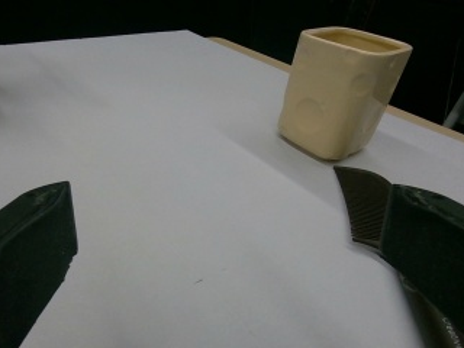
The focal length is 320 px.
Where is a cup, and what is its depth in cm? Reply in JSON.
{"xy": [350, 61], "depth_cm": 25.7}
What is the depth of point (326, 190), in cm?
28.1
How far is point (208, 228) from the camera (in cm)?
23.2
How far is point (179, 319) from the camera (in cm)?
17.5
